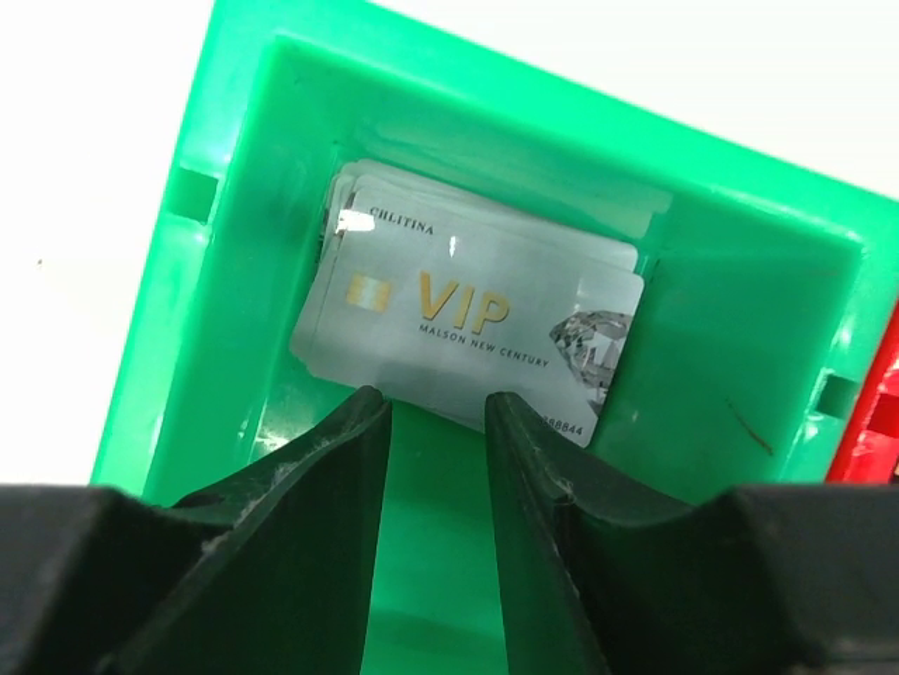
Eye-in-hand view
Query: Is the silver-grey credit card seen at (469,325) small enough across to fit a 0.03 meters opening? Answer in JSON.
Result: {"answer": false}
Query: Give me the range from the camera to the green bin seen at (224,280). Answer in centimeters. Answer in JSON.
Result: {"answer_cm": 10.3}
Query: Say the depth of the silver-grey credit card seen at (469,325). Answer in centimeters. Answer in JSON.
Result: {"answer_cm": 15.2}
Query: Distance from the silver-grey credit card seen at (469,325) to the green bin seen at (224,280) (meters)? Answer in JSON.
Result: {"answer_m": 0.068}
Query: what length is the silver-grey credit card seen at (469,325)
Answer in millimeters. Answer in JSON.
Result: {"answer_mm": 83}
